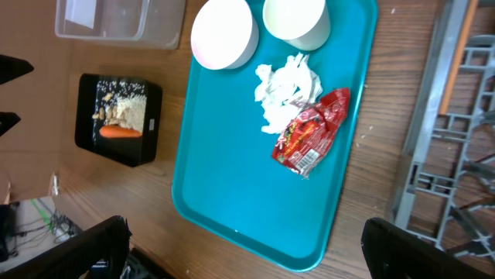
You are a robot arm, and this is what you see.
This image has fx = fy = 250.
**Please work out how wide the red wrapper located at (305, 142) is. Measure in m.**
0.059m

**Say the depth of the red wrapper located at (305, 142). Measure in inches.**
13.5in

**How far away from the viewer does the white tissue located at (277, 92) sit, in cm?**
36.6cm

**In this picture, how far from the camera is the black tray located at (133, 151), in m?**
0.578m

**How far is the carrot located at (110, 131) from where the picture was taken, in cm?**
58.3cm

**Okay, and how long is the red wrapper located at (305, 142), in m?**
0.124m

